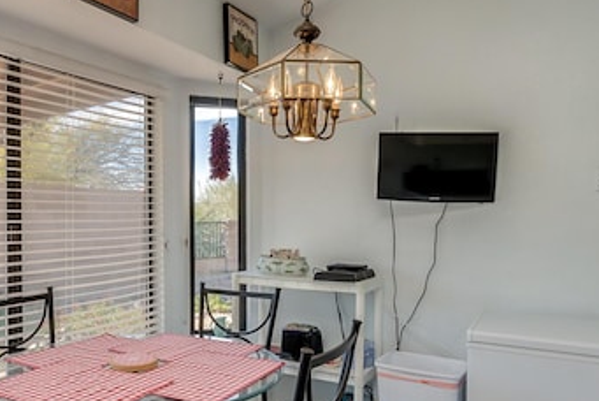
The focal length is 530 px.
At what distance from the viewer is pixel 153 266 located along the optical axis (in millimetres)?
3052

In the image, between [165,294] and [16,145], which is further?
[165,294]

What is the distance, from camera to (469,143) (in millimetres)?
2827

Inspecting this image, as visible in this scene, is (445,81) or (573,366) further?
(445,81)

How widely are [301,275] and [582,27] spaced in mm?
1801

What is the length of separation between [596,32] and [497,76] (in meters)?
0.43

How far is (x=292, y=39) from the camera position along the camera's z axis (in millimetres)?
3485

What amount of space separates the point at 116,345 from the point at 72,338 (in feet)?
2.11

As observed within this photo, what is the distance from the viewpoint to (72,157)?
255 centimetres

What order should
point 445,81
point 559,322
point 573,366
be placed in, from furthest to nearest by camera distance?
1. point 445,81
2. point 559,322
3. point 573,366

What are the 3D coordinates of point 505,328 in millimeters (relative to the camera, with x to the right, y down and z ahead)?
(846, 542, 2317)

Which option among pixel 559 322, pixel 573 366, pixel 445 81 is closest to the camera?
pixel 573 366

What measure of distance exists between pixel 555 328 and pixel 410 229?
93 cm

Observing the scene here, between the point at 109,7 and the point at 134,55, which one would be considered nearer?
the point at 109,7

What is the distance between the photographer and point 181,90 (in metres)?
3.24

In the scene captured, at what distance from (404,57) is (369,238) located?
3.40ft

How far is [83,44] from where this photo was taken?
256 centimetres

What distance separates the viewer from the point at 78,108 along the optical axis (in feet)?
8.48

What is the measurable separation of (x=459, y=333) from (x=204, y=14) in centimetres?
217

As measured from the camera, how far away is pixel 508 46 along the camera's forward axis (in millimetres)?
2904

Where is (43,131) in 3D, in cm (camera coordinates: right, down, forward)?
(-123, -33, 240)

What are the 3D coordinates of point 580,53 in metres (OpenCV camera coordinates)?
(1.30, -0.68, 2.76)

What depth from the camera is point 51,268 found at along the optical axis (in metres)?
2.43
